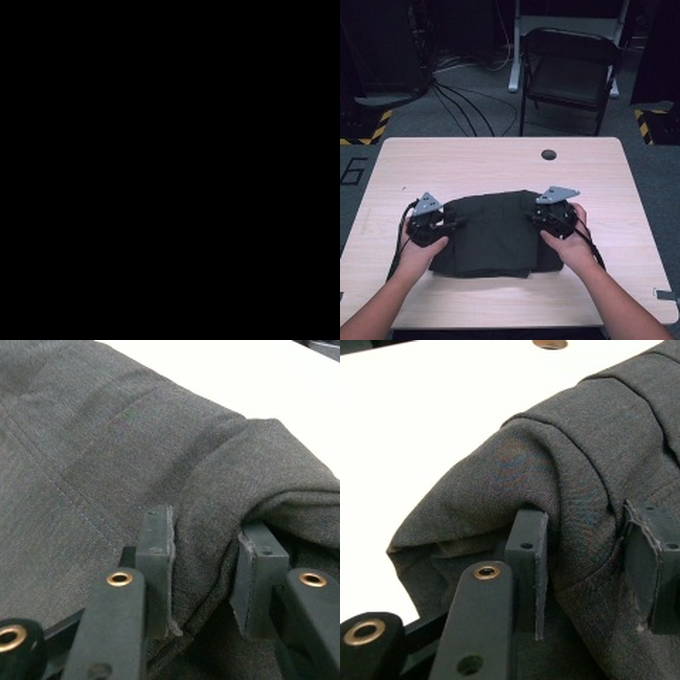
How much farther away does the spot at (656, 373) sit than the spot at (479, 575)?
=> about 79 mm
Along the viewing direction, how far away is the spot at (525, 510)?
=> about 96 mm
Say whether the spot at (459, 479) is located less than 300 mm from the camera that shot this. Answer yes or no.
=> yes
